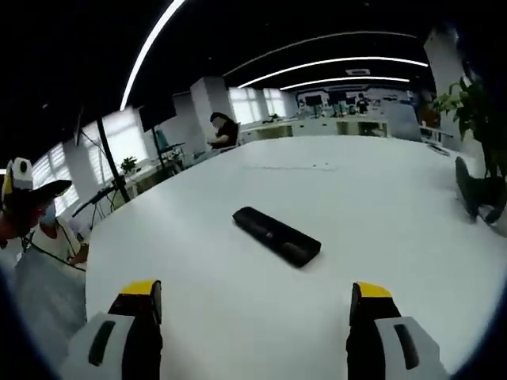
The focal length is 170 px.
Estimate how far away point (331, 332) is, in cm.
10.2
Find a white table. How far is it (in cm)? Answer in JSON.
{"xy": [198, 301], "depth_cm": 16.1}
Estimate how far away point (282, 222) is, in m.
0.26
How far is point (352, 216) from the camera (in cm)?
22.9
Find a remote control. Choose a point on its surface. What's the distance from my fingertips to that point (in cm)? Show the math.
Where the fingertips would meet: pixel (268, 269), depth ≈ 12.8 cm
Remote control: pixel (276, 235), depth ≈ 21.1 cm
Forward = object depth - fingertip depth = 21.1 - 12.8 = 8.3 cm
Right of the fingertips ≈ 1.7 cm
Down from the fingertips ≈ -1.1 cm
Distance = sqrt(forward^2 + right^2 + down^2) = sqrt(8.3^2 + 1.7^2 + (-1.1)^2) = 8.5 cm
